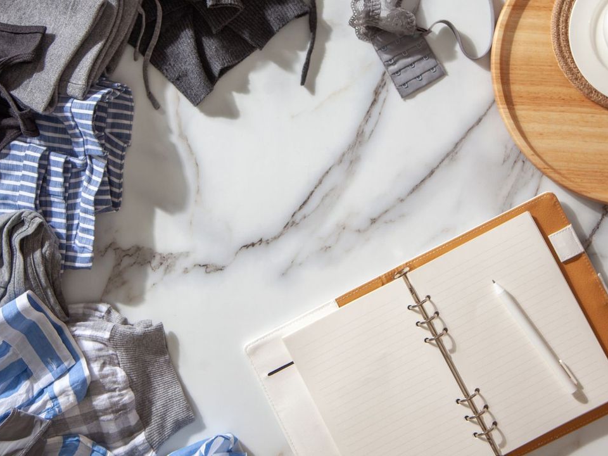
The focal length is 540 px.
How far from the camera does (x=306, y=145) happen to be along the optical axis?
811mm

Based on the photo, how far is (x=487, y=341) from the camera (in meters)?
0.76

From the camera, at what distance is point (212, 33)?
0.78m

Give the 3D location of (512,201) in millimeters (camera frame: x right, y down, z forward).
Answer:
(305, -39, 811)

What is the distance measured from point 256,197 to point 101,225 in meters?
0.24

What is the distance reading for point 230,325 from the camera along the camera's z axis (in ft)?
2.66

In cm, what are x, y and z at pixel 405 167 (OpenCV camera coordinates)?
(15, -9, 81)

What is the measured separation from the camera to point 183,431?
2.65ft

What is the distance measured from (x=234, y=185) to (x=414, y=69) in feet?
1.03

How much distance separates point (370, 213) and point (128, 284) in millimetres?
379

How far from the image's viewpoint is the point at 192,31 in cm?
77

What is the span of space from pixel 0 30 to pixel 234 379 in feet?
1.89

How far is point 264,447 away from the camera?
81 cm

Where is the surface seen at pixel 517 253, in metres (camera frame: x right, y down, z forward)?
(0.29, 0.04, 0.76)

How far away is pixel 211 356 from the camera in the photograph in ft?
2.66

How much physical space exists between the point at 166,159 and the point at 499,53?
50 centimetres

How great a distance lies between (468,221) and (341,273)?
8.0 inches

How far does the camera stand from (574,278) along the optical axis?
2.56ft
